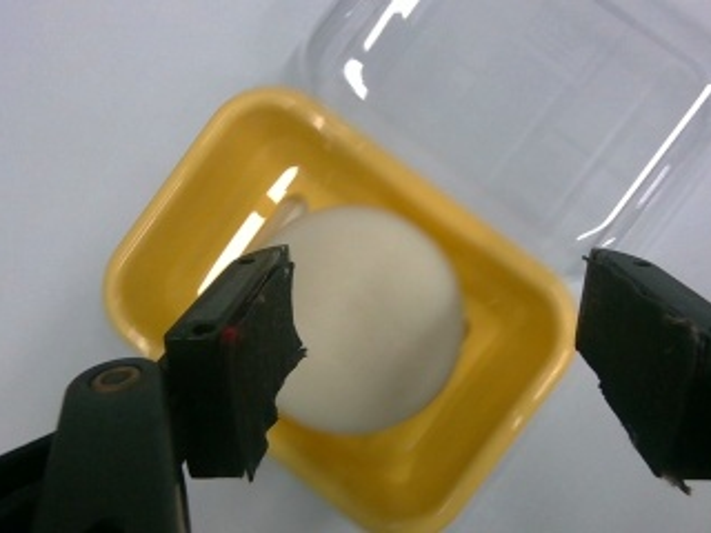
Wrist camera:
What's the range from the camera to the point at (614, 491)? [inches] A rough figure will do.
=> 6 inches
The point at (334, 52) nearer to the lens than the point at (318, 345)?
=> no
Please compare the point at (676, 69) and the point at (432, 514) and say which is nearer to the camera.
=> the point at (432, 514)
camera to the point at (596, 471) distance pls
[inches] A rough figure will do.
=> 7 inches
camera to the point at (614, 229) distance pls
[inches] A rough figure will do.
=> 7 inches
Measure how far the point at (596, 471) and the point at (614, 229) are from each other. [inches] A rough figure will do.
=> 3 inches
